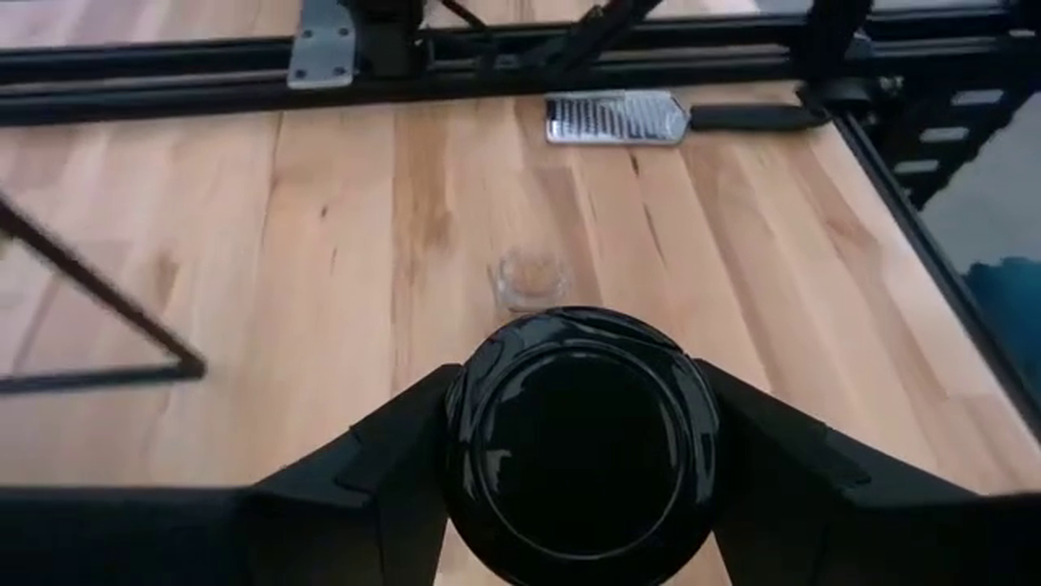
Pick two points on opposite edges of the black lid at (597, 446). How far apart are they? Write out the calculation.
Actual span ≈ 4.2 cm
Endpoints: (443, 446), (721, 446)
Span in pixels = 721 − 443 = 278 px
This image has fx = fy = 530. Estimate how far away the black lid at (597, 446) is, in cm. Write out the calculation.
Distance = focal length × actual span / span in pixels = 530 × 4.2 / 278 = 8.0 cm
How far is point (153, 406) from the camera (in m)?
0.295
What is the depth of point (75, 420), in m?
0.289
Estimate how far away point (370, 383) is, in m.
0.305
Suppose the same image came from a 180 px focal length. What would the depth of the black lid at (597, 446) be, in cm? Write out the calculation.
Distance = focal length × actual span / span in pixels = 180 × 4.2 / 278 = 2.7 cm
